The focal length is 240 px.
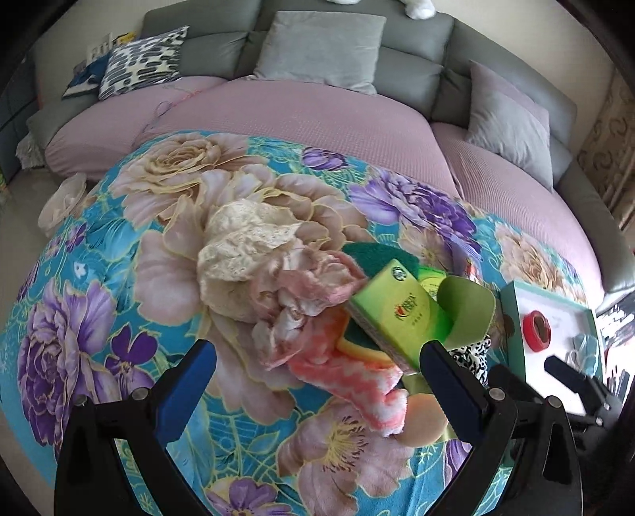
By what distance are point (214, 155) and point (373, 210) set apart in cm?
24.4

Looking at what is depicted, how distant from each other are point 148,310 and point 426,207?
0.361m

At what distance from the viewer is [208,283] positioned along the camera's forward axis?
185 mm

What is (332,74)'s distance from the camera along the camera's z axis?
549mm

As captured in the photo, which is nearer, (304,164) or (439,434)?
(439,434)

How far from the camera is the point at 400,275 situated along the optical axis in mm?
153

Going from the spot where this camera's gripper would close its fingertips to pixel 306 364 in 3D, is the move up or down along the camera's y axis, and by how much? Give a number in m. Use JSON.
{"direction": "down", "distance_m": 0.031}

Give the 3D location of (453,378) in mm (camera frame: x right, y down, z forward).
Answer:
(51, 40, 75)

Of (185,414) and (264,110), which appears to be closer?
(185,414)

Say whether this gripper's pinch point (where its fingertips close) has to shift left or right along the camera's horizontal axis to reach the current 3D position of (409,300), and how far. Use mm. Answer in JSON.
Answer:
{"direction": "right", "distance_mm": 59}

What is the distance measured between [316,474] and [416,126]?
724mm

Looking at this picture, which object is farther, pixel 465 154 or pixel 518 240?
pixel 465 154

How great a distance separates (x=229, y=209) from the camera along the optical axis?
8.28 inches

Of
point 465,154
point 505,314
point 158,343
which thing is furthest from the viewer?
point 465,154

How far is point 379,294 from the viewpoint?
143 millimetres

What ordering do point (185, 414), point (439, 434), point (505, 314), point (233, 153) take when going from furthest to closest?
1. point (233, 153)
2. point (505, 314)
3. point (439, 434)
4. point (185, 414)

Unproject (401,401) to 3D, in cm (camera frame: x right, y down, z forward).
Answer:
(6.1, 9.2, 15.1)

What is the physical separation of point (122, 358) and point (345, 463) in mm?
208

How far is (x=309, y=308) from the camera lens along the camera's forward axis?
15.1cm

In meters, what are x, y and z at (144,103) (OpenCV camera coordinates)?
(-0.538, -0.532, 0.476)

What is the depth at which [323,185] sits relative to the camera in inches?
11.89

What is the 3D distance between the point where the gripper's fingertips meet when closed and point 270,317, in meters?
0.048

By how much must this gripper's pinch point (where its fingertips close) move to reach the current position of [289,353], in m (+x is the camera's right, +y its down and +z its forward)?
(-0.018, 0.019, 0.028)

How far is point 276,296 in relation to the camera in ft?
0.545

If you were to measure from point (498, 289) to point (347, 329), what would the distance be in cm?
24.5

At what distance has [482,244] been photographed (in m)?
0.296

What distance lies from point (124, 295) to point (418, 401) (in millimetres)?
281
